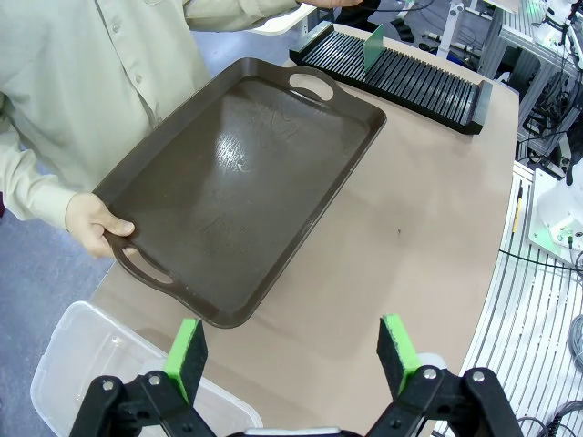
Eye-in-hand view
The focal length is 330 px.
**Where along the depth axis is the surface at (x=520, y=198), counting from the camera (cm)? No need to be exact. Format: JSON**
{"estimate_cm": 71}

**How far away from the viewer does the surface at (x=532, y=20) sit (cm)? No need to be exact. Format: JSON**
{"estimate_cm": 97}

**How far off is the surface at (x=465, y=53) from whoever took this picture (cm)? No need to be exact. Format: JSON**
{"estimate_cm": 181}

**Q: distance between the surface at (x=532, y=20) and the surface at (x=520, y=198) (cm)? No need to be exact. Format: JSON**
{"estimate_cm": 100}

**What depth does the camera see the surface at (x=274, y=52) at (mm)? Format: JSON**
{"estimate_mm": 1997}

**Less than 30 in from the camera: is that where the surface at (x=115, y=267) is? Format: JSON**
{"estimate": true}

